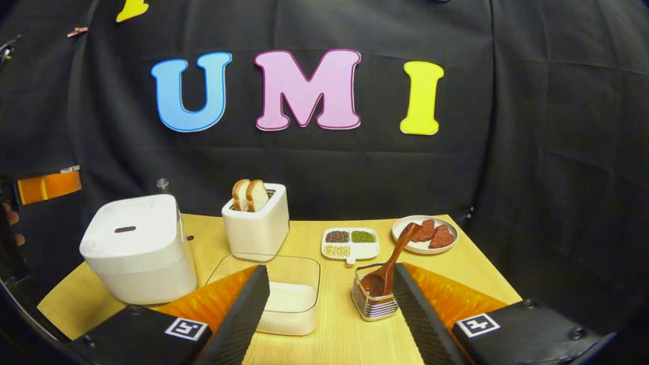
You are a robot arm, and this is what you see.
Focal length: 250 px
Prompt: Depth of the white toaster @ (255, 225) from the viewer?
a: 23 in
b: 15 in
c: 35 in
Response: a

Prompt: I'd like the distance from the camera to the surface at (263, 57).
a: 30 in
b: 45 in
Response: a

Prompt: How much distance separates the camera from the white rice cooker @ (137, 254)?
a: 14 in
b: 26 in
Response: a

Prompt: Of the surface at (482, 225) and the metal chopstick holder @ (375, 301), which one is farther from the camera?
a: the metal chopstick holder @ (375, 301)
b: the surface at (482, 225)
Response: b

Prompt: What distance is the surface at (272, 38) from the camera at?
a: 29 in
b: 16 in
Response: a

